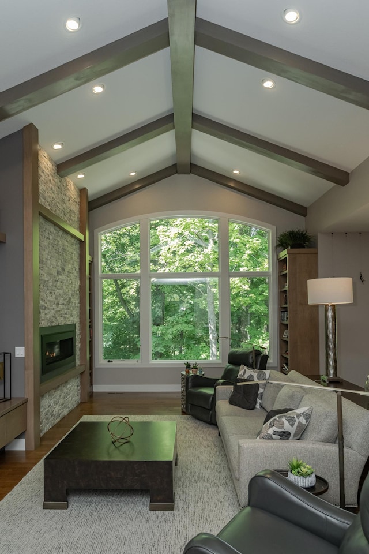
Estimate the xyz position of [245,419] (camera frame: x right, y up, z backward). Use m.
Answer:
(0.60, -1.41, -4.48)

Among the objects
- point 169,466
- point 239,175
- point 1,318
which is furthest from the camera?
point 239,175

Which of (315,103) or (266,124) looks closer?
(315,103)

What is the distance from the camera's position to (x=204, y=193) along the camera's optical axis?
332 inches

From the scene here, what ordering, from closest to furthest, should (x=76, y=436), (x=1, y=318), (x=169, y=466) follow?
(x=169, y=466)
(x=76, y=436)
(x=1, y=318)

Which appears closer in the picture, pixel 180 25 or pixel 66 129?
pixel 180 25

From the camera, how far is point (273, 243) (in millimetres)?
8312

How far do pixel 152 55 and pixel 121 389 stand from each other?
569 cm

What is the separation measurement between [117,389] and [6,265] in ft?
13.1

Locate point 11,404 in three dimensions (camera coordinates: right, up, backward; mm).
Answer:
(-1734, -1277, -4562)

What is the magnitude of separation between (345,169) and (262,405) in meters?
3.15

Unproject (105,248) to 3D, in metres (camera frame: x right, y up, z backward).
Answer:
(-1.48, 0.54, -8.56)

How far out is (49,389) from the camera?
17.8ft

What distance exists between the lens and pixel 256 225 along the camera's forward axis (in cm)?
840

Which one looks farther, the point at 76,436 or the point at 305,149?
the point at 305,149

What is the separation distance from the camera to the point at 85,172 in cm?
682

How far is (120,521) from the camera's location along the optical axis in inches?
125

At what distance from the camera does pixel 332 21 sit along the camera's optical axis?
11.4 feet

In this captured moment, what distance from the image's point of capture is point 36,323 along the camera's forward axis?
502 centimetres

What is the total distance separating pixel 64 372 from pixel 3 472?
2163mm

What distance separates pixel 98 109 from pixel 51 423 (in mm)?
3893

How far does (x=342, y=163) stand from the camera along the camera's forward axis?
18.7 ft

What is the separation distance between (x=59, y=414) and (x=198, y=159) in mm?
4614
